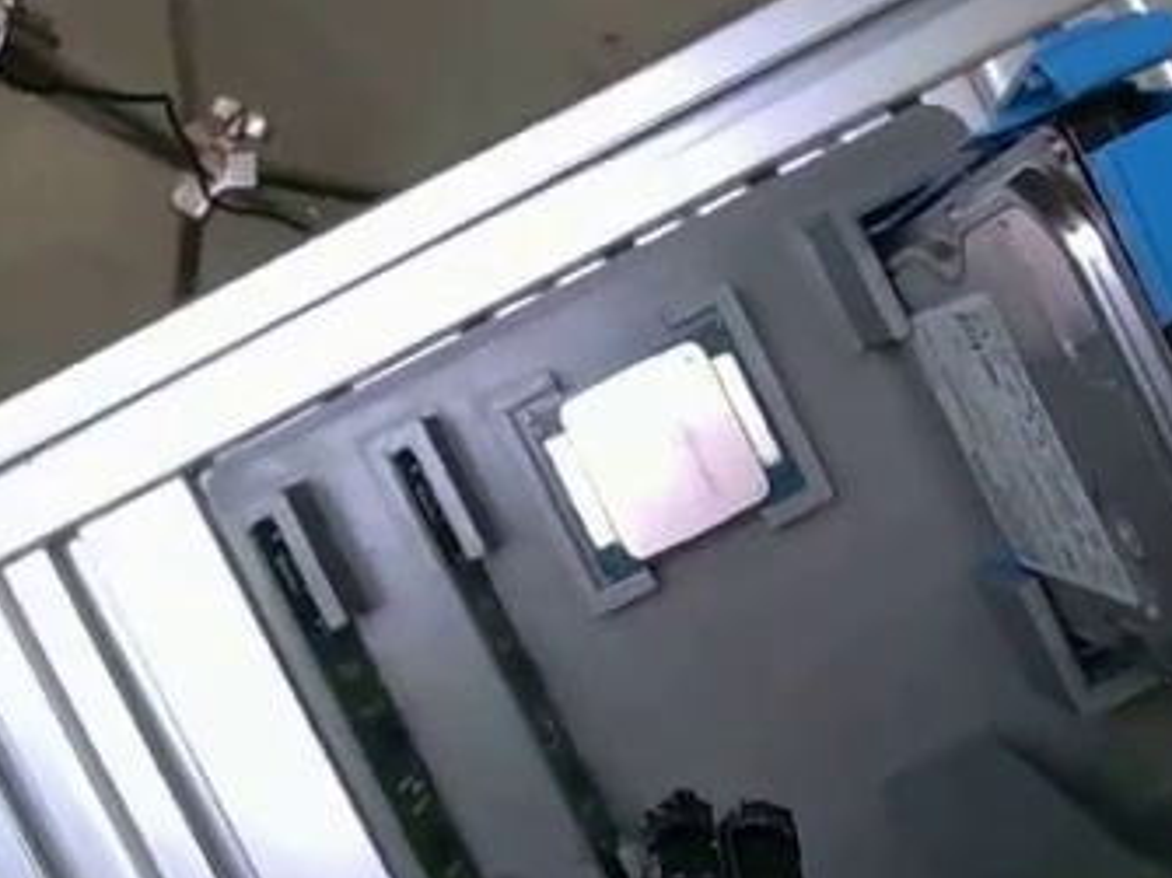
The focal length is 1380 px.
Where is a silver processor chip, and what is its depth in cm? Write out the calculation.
Pixel: (662, 449)
Edge pixels: (569, 499), (756, 406)
Apparent size = √((756 − 569)² + (499 − 406)²) = 209 px
True size ≈ 4.9 cm
Distance from the camera = focal length × true size / apparent size = 1380 × 4.9 / 209 = 32.4 cm
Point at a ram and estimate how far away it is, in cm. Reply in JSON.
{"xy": [523, 669], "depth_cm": 33.4}
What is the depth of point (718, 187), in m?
0.340
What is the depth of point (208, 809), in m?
0.348
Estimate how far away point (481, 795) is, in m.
0.336
